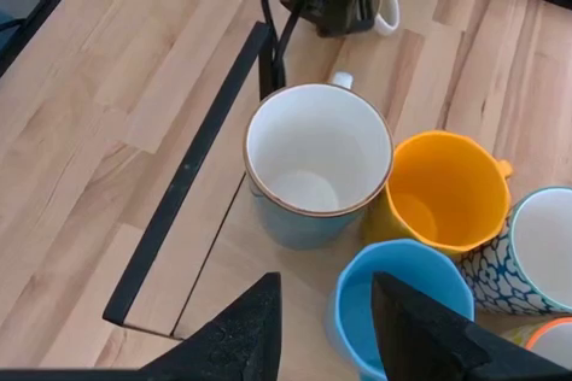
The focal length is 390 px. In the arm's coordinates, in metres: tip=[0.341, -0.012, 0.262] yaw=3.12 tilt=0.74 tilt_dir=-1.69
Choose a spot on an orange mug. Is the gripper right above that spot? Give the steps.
Orange mug: pixel (439, 206)
Going straight down, the gripper lands at: (277, 347)
Offset right in the image ≈ 0.136 m
Offset up in the image ≈ 0.113 m
Image right, in the arm's axes = (cos(yaw), sin(yaw)) = (cos(3.12), sin(3.12)) = (-1.000, 0.022)
Image up, in the arm's axes = (-sin(yaw), cos(yaw)) = (-0.022, -1.000)
Move = offset right × image right + offset up × image up = 0.136 × (-1.000, 0.022) + 0.113 × (-0.022, -1.000) = (-0.138, -0.110) m
Goal = tip + move = (0.341, -0.012) + (-0.138, -0.110) = (0.203, -0.122) m
Length of the move = √((-0.138)² + (-0.110)²) = 0.176 m
Lined up (within 0.02 m)? 0.176 ≥ 0.02, so no
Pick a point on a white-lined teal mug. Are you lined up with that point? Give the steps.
White-lined teal mug: pixel (553, 267)
Going straight down, the gripper lands at: (277, 347)
Offset right in the image ≈ 0.168 m
Offset up in the image ≈ 0.041 m
Image right, in the arm's axes = (cos(yaw), sin(yaw)) = (cos(3.12), sin(3.12)) = (-1.000, 0.022)
Image up, in the arm's axes = (-sin(yaw), cos(yaw)) = (-0.022, -1.000)
Move = offset right × image right + offset up × image up = 0.168 × (-1.000, 0.022) + 0.041 × (-0.022, -1.000) = (-0.169, -0.037) m
Goal = tip + move = (0.341, -0.012) + (-0.169, -0.037) = (0.172, -0.049) m
Length of the move = √((-0.169)² + (-0.037)²) = 0.173 m
Lined up (within 0.02 m)? 0.173 ≥ 0.02, so no
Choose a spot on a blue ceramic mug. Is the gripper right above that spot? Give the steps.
Blue ceramic mug: pixel (319, 145)
Going straight down, the gripper lands at: (277, 347)
Offset right in the image ≈ 0.021 m
Offset up in the image ≈ 0.134 m
Image right, in the arm's axes = (cos(yaw), sin(yaw)) = (cos(3.12), sin(3.12)) = (-1.000, 0.022)
Image up, in the arm's axes = (-sin(yaw), cos(yaw)) = (-0.022, -1.000)
Move = offset right × image right + offset up × image up = 0.021 × (-1.000, 0.022) + 0.134 × (-0.022, -1.000) = (-0.024, -0.134) m
Goal = tip + move = (0.341, -0.012) + (-0.024, -0.134) = (0.317, -0.146) m
Length of the move = √((-0.024)² + (-0.134)²) = 0.136 m
Lined up (within 0.02 m)? 0.136 ≥ 0.02, so no
